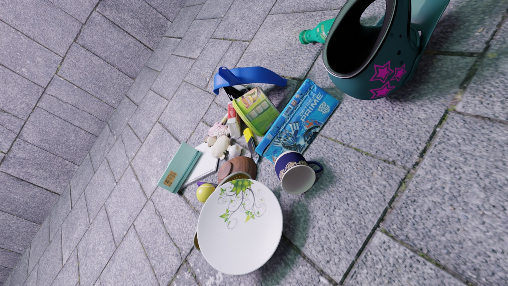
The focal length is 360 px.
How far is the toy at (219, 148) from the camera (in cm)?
126.4
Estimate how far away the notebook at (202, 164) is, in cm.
137.3
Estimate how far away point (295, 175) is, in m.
0.86
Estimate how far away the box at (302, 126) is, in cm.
100.5
